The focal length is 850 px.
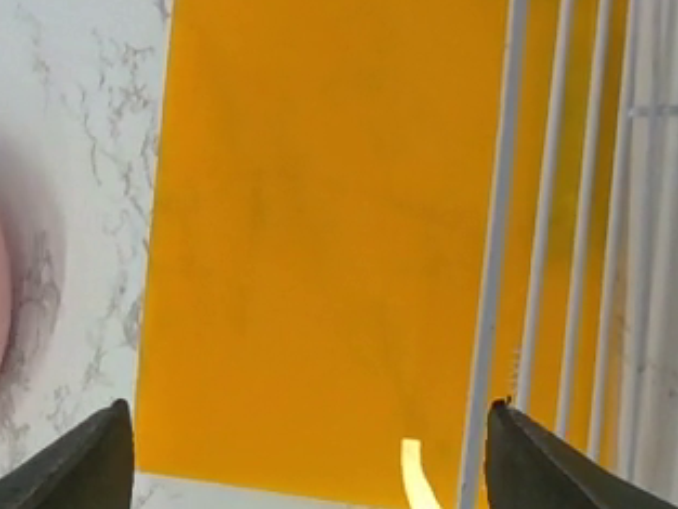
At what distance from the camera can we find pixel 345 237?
15.29 inches

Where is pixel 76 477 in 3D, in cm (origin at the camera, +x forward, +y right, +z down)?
(11.2, -3.6, 3.0)

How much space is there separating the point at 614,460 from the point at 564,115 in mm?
135

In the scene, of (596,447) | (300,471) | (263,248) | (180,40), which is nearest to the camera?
(596,447)

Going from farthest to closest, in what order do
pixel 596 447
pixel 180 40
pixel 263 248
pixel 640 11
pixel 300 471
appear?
pixel 180 40
pixel 263 248
pixel 300 471
pixel 640 11
pixel 596 447

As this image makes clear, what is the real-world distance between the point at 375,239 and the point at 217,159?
10.8 cm

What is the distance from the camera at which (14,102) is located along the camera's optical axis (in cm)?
53.2

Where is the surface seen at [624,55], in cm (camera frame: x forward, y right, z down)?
(33.7, 11.1, -7.7)

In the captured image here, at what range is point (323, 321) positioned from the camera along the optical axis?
0.388 meters

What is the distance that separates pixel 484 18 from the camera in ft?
1.200

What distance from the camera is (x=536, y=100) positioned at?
0.346 m

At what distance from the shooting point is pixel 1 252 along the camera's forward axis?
1.573 ft

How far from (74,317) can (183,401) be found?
9.5 centimetres

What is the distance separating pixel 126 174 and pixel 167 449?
155 mm

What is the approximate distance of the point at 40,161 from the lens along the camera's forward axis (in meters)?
0.510

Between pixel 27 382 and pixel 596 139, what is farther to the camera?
pixel 27 382

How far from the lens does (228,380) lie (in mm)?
410

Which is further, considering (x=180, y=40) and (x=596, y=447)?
(x=180, y=40)

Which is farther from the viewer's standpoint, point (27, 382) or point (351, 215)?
point (27, 382)

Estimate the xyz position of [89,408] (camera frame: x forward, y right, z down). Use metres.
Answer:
(0.455, -0.136, 0.084)

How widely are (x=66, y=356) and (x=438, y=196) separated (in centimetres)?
23.7

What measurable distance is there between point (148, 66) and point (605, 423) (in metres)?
0.312

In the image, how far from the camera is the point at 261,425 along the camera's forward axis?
39.6cm
